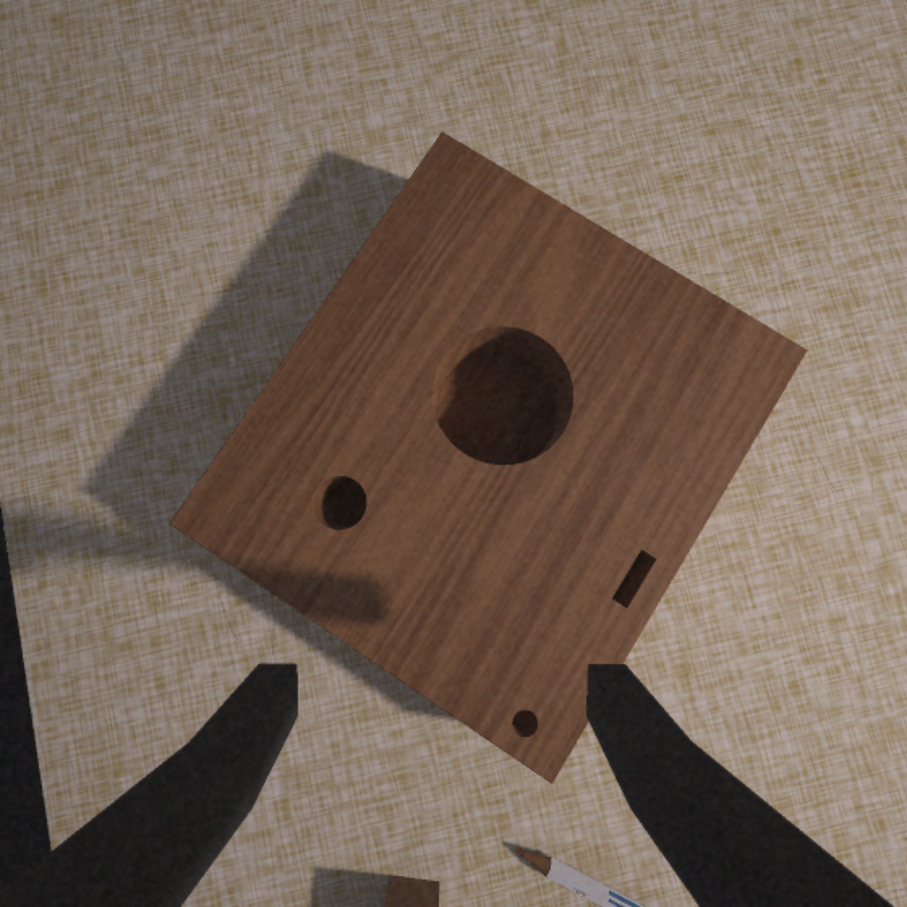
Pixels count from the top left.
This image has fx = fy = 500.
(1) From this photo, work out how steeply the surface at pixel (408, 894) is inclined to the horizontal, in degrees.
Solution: 90°
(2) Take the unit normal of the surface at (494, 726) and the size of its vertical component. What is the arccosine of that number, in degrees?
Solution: 0°
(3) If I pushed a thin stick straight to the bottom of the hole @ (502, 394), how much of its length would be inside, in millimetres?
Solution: 30 millimetres
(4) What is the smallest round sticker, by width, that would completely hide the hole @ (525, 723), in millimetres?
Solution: 8 millimetres
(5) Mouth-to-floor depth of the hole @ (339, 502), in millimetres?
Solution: 21 millimetres
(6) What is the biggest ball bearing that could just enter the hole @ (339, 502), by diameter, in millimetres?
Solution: 18 millimetres
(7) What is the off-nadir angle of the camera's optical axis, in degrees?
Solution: 6°
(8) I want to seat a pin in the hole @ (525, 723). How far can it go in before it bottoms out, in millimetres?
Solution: 6 millimetres
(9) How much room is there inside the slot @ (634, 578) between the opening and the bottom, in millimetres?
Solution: 10 millimetres
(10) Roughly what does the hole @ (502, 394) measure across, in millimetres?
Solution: 48 millimetres
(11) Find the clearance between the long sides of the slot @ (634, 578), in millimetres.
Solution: 6 millimetres
